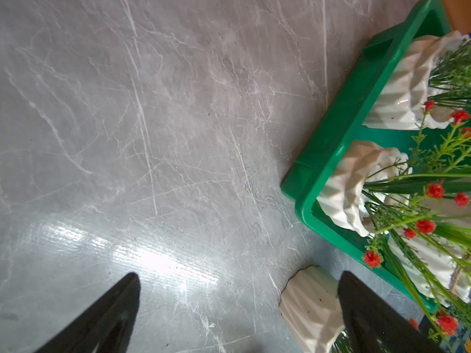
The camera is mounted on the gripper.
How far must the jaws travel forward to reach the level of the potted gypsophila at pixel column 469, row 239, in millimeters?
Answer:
35mm or so.
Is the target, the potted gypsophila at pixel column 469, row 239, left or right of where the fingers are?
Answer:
I'm going with right.
